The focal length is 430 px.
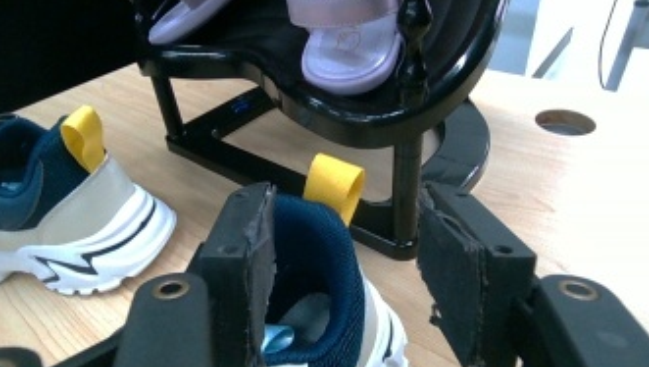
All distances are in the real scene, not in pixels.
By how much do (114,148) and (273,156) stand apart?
169 mm

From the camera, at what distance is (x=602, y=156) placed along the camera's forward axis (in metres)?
0.35

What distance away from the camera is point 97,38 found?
0.65 metres

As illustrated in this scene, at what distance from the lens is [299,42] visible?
11.10 inches

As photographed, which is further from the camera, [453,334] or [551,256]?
[551,256]

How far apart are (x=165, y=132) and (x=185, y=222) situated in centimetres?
15.4

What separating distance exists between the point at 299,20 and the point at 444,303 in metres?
0.17

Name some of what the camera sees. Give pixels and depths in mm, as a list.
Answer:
- black rack (406, 104): 216 mm

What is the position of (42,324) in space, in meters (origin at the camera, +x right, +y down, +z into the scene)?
(-0.175, 0.087, 0.253)

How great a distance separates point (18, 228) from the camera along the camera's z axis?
0.25 m

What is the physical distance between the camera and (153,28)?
0.32m

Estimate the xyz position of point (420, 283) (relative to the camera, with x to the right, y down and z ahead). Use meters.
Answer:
(0.058, 0.061, 0.260)

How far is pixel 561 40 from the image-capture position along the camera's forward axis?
6.592 ft

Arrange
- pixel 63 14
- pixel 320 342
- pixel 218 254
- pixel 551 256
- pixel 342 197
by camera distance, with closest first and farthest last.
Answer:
pixel 218 254 → pixel 320 342 → pixel 342 197 → pixel 551 256 → pixel 63 14

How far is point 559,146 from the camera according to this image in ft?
1.20

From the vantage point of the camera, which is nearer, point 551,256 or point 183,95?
point 551,256

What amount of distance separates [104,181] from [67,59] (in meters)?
0.48

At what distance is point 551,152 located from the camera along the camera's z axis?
0.36m
